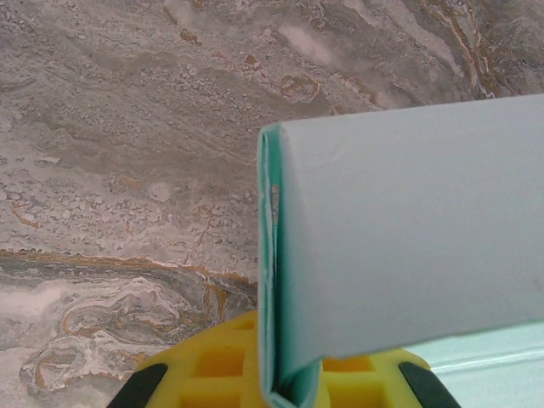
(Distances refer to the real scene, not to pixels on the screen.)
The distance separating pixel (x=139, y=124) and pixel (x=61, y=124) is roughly 4 cm.
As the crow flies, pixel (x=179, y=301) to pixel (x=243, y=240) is 5 cm.
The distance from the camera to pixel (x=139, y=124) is 17 cm.
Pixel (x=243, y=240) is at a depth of 18 cm.
